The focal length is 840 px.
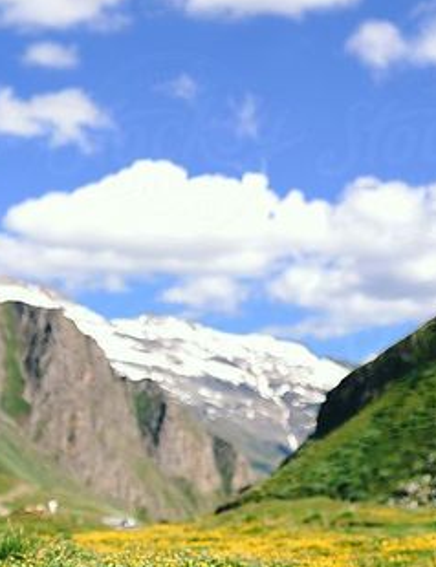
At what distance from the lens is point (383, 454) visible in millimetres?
70301

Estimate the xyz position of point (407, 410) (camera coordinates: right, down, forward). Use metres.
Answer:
(17.52, 11.82, 76.98)

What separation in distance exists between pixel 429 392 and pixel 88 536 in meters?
44.4

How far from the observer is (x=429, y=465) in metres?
65.0

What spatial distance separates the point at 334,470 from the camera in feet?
237

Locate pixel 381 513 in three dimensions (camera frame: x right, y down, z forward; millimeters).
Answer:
(10670, 14956, 53467)

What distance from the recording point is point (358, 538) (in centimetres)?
3940

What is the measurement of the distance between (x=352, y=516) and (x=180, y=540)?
14.1 metres

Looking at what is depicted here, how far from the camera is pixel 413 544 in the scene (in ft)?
111

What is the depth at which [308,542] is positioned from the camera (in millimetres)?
36668

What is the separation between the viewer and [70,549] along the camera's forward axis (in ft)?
85.2

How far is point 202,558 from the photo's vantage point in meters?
24.8

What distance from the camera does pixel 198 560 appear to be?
23.9 m

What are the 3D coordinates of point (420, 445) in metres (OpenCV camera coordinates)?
(16.72, 13.43, 68.51)
